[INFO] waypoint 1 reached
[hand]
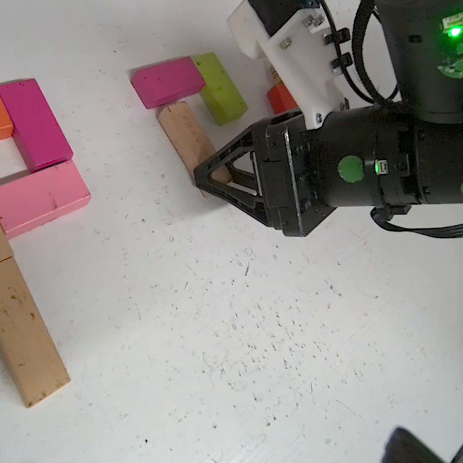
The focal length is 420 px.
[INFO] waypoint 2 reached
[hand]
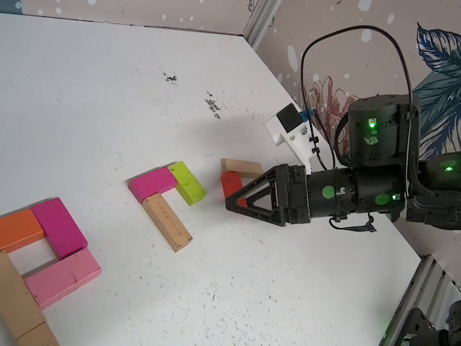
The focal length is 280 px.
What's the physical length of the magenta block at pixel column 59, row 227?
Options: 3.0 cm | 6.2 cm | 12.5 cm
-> 6.2 cm
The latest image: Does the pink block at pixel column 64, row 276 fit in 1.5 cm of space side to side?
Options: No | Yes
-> No
